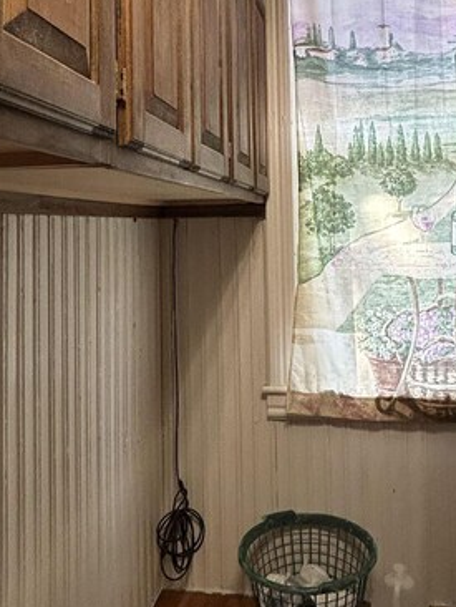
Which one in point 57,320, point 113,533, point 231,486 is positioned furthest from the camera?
point 231,486

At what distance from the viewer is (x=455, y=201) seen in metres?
1.69

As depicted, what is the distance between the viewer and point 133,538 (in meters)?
1.82

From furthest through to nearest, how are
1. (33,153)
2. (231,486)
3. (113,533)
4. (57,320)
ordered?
1. (231,486)
2. (113,533)
3. (57,320)
4. (33,153)

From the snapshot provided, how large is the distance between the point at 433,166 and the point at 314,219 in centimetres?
40

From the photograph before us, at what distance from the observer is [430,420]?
71.9 inches

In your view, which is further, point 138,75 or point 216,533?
point 216,533

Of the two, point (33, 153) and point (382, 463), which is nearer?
point (33, 153)

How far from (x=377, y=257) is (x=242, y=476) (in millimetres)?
834

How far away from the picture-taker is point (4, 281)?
1136 mm

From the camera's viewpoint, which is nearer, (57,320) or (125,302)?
(57,320)

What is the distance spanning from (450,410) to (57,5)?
162 centimetres

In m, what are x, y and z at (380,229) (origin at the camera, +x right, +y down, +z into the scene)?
(0.48, -0.24, 1.77)

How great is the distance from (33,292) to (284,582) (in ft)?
3.92

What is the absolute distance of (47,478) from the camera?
1334 millimetres

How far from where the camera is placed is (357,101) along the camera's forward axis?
173 centimetres

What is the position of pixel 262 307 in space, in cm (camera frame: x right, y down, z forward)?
(12, -1, 194)

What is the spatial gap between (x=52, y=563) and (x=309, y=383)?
859mm

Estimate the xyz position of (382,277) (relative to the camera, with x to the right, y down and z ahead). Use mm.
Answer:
(482, -95, 1788)

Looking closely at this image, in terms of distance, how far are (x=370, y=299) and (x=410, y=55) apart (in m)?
0.77

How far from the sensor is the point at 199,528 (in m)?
2.07

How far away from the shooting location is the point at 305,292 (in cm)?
186

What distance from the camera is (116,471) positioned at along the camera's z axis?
1677 mm
